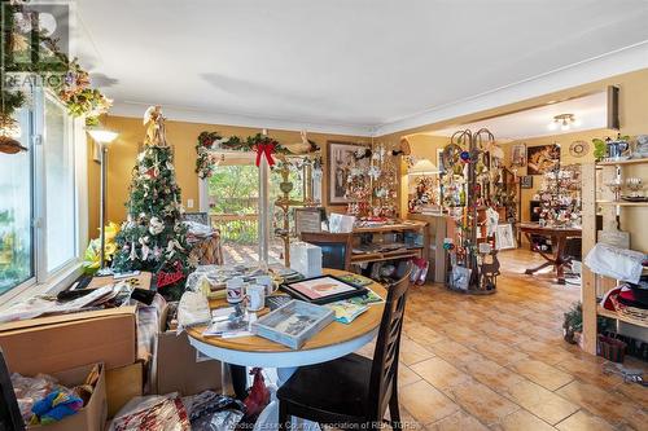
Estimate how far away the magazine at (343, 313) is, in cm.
142.9
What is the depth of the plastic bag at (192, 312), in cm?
138.9
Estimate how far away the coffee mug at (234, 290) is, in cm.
142.7
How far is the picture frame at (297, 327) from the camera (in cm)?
125.2
